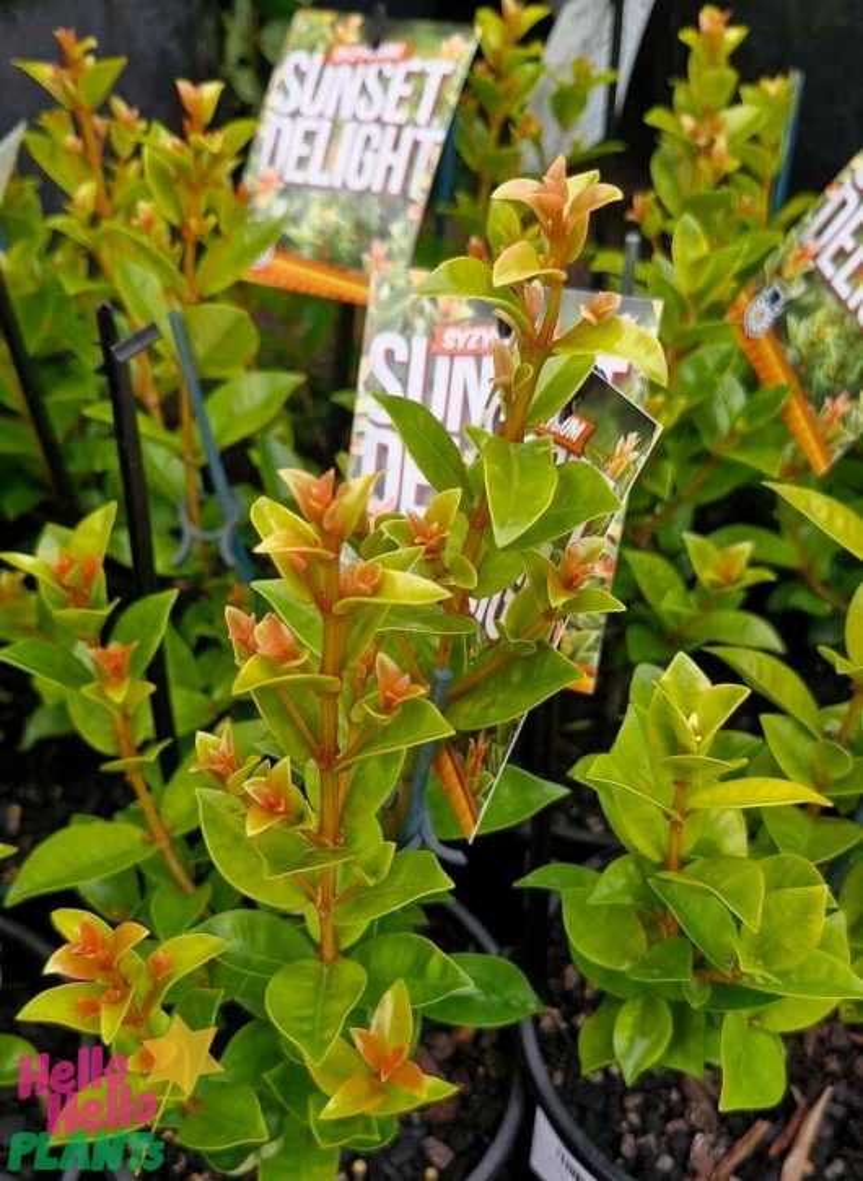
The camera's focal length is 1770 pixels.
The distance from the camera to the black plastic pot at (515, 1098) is 22 inches.
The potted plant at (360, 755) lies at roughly 17 inches from the camera.
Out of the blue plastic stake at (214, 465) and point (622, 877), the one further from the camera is the blue plastic stake at (214, 465).
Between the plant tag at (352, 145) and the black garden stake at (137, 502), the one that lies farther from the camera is the plant tag.
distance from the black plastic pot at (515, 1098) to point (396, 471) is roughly 8 inches
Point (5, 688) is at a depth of 28 inches.
